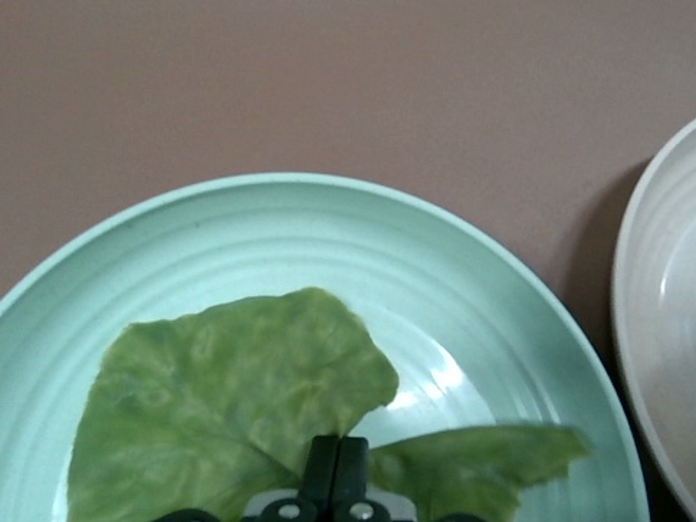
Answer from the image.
depth to the leaf at (233, 399) (mm):
168
the plate at (514, 299) depth estimate (mm):
169
point (436, 341) depth estimate (mm):
179
far object point (344, 154) vs point (616, 515):
point (344, 154)
point (469, 150) behind point (164, 397) (depth) (mm):
47
point (164, 397)–the leaf at (233, 399) distance (mm):
20
